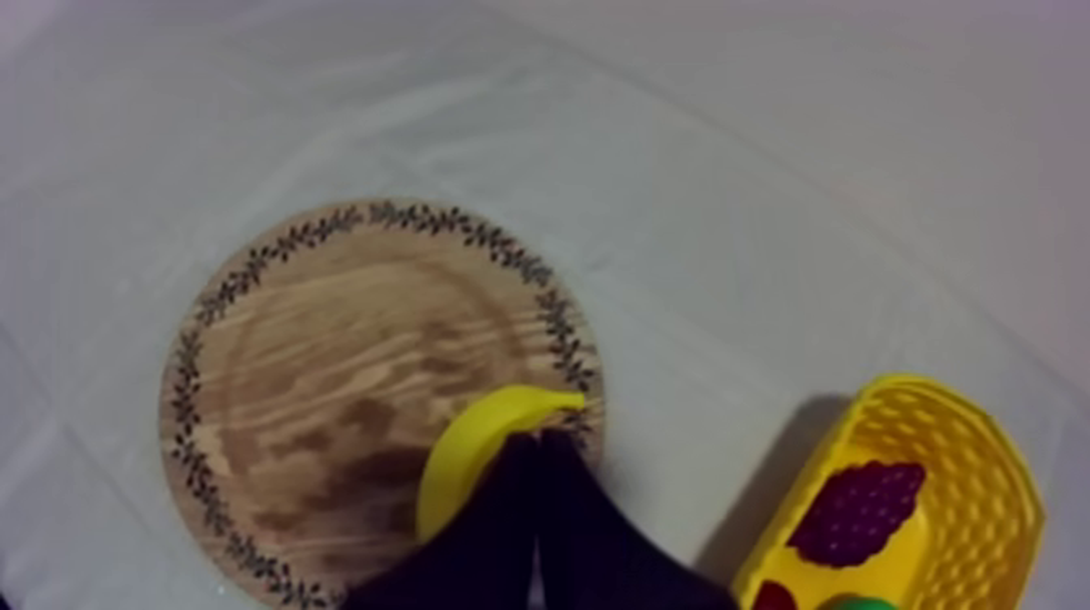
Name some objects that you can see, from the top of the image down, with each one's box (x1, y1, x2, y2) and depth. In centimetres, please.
1. round wooden board: [161, 200, 603, 608], 39.2 cm
2. yellow plastic basket: [733, 375, 1045, 610], 35.6 cm
3. purple toy grapes: [788, 461, 926, 568], 35.4 cm

